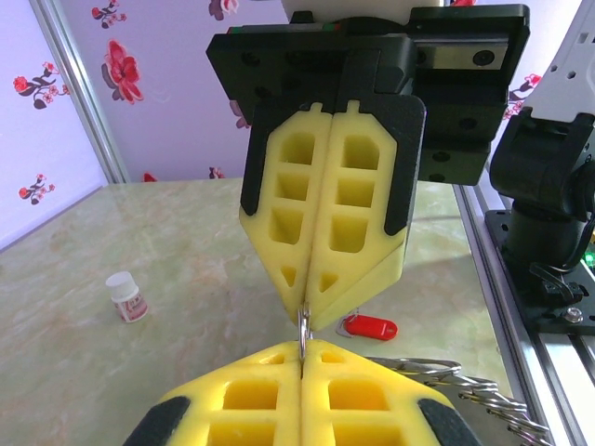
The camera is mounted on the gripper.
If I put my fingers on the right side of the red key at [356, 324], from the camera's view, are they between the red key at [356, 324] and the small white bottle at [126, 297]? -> No.
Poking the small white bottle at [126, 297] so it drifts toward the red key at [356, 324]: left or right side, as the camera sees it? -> Left.
